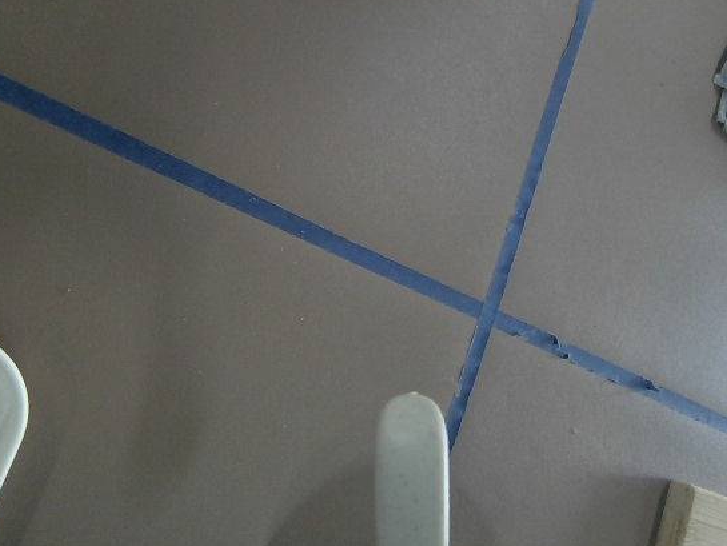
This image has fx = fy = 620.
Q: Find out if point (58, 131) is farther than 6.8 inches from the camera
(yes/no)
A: Yes
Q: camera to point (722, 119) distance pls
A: 416 millimetres
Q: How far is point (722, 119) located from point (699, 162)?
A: 35 millimetres
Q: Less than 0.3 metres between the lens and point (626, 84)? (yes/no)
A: No
